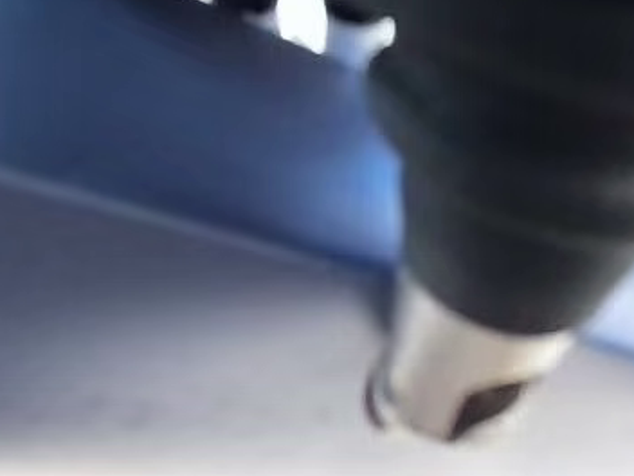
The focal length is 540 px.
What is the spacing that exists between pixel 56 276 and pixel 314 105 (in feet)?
0.151

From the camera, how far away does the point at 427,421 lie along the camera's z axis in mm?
86

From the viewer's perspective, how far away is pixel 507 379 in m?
0.077

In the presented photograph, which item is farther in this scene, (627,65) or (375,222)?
(375,222)

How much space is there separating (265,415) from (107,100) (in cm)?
7.8

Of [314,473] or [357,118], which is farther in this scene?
[314,473]

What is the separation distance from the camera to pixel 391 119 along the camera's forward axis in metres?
0.061

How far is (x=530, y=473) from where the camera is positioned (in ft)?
0.499

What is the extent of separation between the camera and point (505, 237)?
0.190 ft

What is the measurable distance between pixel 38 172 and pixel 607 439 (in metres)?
0.132

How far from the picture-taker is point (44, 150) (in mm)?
68

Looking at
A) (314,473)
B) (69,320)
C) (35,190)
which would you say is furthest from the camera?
(314,473)

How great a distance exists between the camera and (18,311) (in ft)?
0.292

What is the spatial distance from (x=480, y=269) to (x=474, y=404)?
29 millimetres

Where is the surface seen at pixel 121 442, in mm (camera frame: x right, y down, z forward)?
(-47, 49, 135)

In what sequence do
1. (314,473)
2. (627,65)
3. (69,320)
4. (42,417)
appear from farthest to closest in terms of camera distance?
(314,473)
(42,417)
(69,320)
(627,65)

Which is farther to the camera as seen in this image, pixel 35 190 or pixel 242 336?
pixel 242 336

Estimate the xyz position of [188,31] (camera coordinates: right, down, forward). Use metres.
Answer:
(-0.019, -0.031, 0.082)

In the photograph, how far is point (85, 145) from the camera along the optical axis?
7.0cm

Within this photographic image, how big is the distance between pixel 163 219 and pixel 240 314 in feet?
0.079

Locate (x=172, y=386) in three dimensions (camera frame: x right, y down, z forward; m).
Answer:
(-0.029, 0.030, 0.111)

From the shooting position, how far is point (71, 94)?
0.071m

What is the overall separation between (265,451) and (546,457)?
73mm
